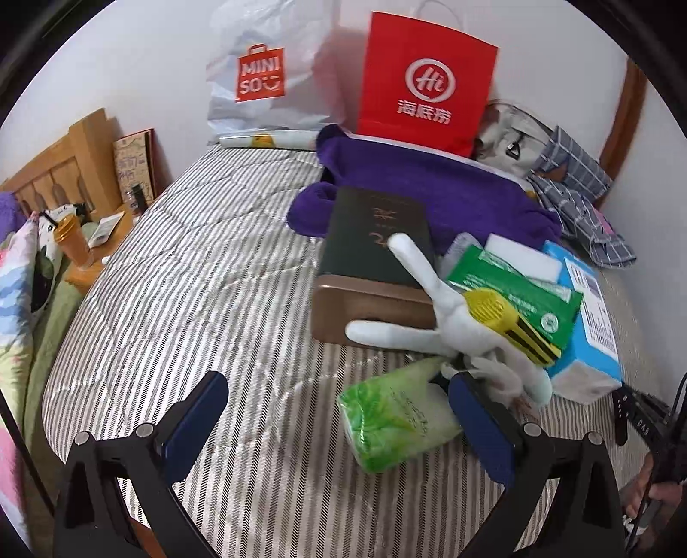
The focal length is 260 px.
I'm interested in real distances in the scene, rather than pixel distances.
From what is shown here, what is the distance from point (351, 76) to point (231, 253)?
0.447m

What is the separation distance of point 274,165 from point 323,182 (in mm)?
150

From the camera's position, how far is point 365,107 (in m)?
0.384

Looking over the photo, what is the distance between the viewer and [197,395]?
0.270ft

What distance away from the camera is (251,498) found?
0.125m

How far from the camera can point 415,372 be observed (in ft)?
0.519

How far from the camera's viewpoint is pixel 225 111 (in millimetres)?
349

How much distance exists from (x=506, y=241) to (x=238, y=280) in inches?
10.06

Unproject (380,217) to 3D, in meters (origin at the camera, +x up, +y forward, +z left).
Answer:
(0.061, 0.190, -0.031)

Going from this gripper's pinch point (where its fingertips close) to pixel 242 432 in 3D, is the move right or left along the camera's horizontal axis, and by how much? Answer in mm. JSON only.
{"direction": "left", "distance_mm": 64}

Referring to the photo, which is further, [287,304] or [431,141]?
[431,141]

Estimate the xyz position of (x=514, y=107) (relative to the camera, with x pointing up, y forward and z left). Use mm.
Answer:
(375, 325, -343)

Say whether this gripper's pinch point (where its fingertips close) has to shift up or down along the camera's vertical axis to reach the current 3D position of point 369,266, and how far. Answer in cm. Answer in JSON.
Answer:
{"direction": "up", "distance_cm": 5.4}

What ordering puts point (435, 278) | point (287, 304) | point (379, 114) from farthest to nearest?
point (379, 114) → point (287, 304) → point (435, 278)

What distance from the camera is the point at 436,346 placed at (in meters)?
0.156

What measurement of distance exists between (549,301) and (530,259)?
4.5 centimetres

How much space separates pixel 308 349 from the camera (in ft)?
0.629

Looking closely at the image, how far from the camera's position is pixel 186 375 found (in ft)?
0.550

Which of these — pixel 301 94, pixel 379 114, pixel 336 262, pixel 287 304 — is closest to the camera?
pixel 336 262

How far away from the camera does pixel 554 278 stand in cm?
17.5

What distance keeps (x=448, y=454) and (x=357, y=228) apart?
174mm

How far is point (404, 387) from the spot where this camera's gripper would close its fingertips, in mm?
50

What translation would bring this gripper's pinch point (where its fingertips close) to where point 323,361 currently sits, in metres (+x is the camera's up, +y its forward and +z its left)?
(-0.011, 0.057, 0.011)

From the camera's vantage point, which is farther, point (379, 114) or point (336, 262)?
point (379, 114)

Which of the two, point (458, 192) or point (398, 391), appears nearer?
point (398, 391)

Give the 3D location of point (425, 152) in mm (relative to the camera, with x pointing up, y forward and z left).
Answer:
(237, 365, -140)

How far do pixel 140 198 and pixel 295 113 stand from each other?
1.440ft
